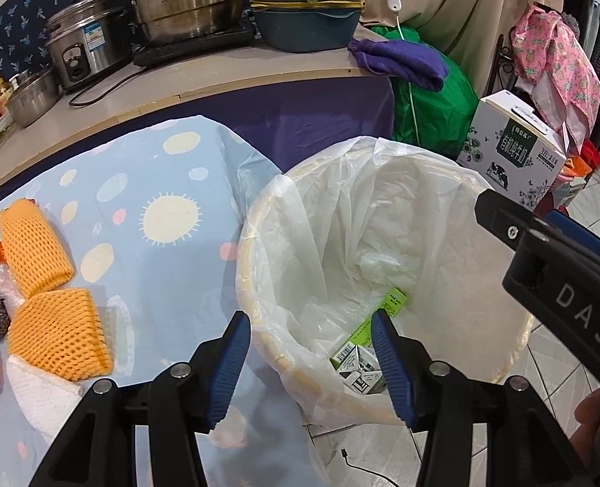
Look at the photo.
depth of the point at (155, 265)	23.0 centimetres.
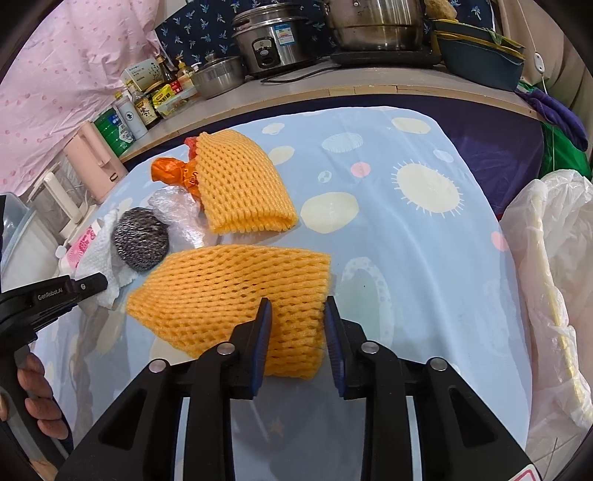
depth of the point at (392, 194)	17.4 centimetres.
